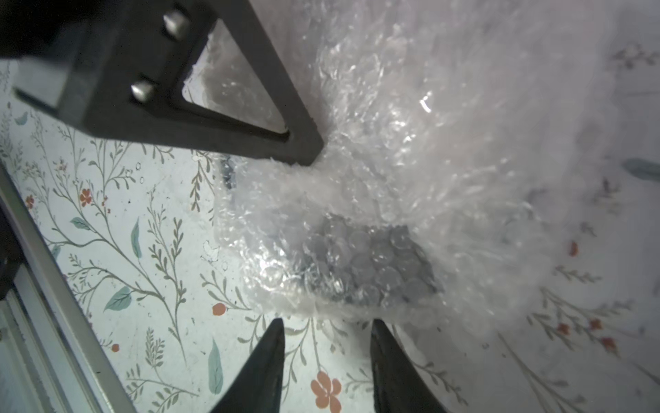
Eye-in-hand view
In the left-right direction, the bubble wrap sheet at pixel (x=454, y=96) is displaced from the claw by 1.6 in right.
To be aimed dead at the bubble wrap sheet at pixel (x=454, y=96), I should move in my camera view up.
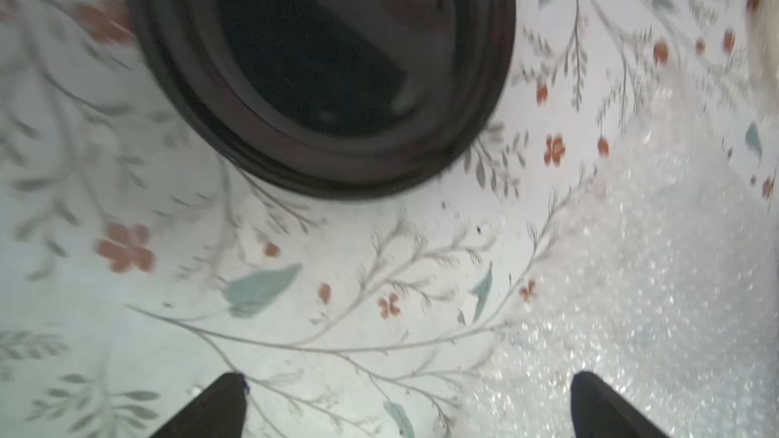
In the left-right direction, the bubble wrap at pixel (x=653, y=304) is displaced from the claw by 6.0 in right.
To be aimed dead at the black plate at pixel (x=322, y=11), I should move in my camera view up.
